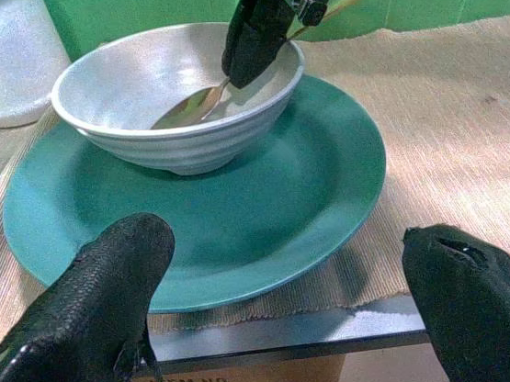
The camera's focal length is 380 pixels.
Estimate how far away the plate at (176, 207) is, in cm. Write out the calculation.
Physical span ≈ 19.8 cm
Endpoints: (8, 240), (384, 168)
Span in pixels = √((384 - 8)² + (240 - 168)²) = 383 px
Distance = focal length × physical span / span in pixels = 380 × 19.8 / 383 = 19.6 cm
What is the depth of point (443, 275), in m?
0.081
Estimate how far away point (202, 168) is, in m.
0.221
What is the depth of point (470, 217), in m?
0.213
